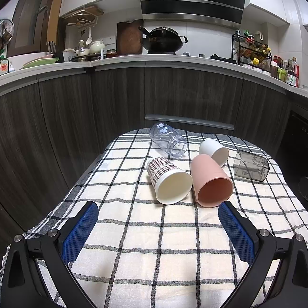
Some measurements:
<question>From this vantage point, how far off is the checked cloth at (160, 249)? Tell me briefly.</question>
<answer>Its depth is about 18.6 cm.</answer>
<question>Which of the plaid paper cup at (168, 180) or the white cup at (214, 149) is the shorter distance from the camera? Tell me briefly.</question>
<answer>The plaid paper cup, by the look of it.</answer>
<question>what is distance of point (260, 227) to the camera
Tell me briefly.</question>
<answer>I'd say 19.8 cm.</answer>
<question>Please compute the straight-line distance between the white cup at (214, 149) and point (87, 158). Tell me briefly.</question>
<answer>Just about 88.4 cm.</answer>
<question>Is it point (113, 154) or point (87, 158) that's closer to the camera? Tell me briefly.</question>
<answer>Point (113, 154) is the nearer one.</answer>
<question>What's farther from the viewpoint: point (267, 118) or point (120, 154)? Tell me briefly.</question>
<answer>The farther one is point (267, 118).</answer>
<question>Estimate depth: point (102, 169). Tell me briefly.</question>
<answer>Looks like 35.5 cm.</answer>
<question>Give me the range from the camera to point (240, 107). Tell me briefly.</question>
<answer>I'd say 75.6 cm.</answer>
